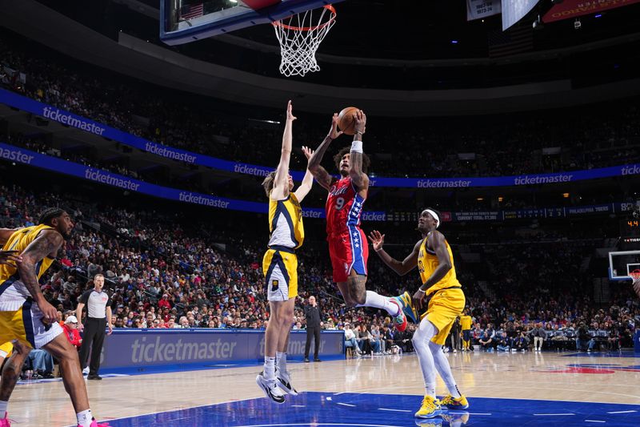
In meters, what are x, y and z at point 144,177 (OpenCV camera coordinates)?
(-9.16, -1.88, 30.89)

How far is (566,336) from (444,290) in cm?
2094

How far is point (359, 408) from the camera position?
22.8 feet

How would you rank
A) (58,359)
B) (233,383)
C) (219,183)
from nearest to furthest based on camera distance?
1. (58,359)
2. (233,383)
3. (219,183)

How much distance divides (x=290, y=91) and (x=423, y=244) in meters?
28.8

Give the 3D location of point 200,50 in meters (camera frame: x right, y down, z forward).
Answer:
(-6.51, -8.85, 32.25)

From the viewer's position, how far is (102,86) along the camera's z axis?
3064 centimetres

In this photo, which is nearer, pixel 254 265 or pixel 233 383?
pixel 233 383

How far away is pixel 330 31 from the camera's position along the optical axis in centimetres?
3453

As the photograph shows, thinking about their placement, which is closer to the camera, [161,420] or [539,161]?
[161,420]

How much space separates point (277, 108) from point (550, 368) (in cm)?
2741

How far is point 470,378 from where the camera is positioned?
11188mm

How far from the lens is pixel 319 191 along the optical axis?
1443 inches

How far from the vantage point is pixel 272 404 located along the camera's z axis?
7.43m

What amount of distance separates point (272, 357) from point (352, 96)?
3129 cm

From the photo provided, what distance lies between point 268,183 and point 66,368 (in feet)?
10.4

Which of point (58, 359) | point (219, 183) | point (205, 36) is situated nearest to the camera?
point (58, 359)

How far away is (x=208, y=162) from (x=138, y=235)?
7.18m

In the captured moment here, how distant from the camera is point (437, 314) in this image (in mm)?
6891

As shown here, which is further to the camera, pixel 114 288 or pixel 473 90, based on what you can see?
pixel 473 90

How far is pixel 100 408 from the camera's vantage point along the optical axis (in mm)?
7000

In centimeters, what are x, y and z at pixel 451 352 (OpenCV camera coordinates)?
(552, 580, 2483)

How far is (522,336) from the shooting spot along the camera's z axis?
2586cm
